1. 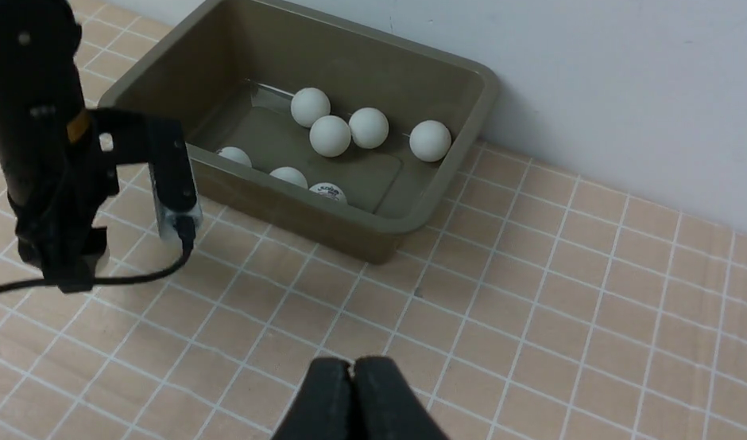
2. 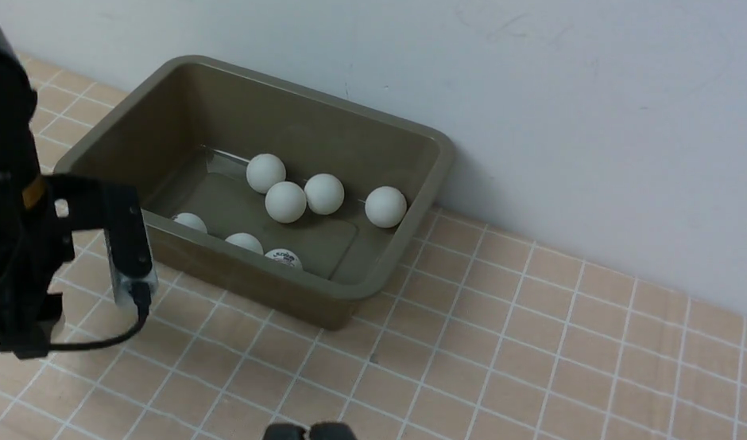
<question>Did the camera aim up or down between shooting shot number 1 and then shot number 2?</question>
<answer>up</answer>
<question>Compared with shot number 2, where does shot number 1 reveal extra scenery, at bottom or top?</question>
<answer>bottom</answer>
